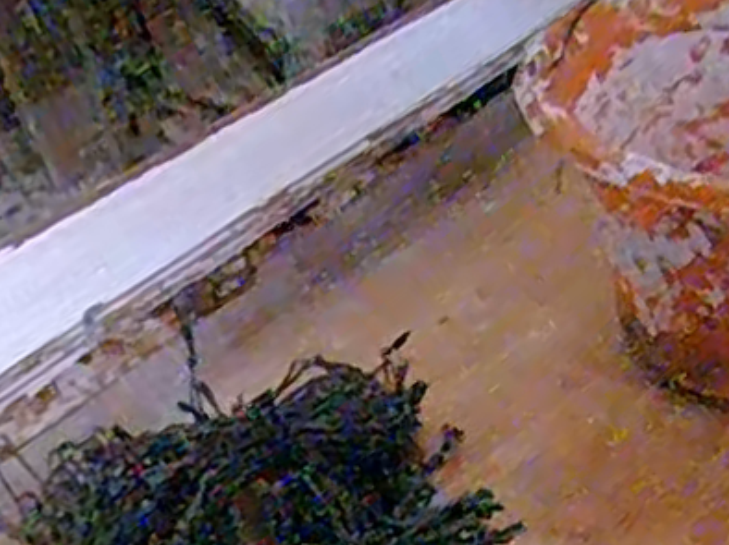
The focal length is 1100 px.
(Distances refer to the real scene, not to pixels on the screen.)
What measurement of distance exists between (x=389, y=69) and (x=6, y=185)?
6.393ft

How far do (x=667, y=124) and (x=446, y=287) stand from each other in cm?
16.6

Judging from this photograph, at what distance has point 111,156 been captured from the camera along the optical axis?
245.1cm

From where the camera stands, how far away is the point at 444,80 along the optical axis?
30.92 inches

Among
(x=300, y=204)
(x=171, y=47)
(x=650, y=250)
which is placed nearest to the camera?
(x=650, y=250)

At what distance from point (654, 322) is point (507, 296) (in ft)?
0.376

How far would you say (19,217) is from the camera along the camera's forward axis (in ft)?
8.444

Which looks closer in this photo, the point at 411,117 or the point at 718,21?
the point at 718,21

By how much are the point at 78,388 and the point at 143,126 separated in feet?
5.959

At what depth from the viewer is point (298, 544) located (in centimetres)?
46.3

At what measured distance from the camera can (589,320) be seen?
2.018 ft

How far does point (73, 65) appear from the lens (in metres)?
2.373

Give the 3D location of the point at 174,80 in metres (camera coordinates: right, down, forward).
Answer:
(-0.358, -0.367, 2.271)

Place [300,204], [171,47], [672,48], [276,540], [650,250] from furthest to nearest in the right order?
[171,47], [300,204], [672,48], [650,250], [276,540]

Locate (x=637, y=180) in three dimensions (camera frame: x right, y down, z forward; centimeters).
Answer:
(11.7, -4.0, 46.9)

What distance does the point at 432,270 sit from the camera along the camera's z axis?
0.699 m

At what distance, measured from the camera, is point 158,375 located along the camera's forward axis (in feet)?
2.119

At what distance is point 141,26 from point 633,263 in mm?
1847

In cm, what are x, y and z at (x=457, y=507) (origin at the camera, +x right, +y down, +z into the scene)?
(3.9, 9.9, 45.5)

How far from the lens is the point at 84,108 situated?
2.421 m

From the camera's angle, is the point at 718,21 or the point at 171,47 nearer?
the point at 718,21

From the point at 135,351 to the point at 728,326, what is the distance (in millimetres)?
329

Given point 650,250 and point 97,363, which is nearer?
point 650,250
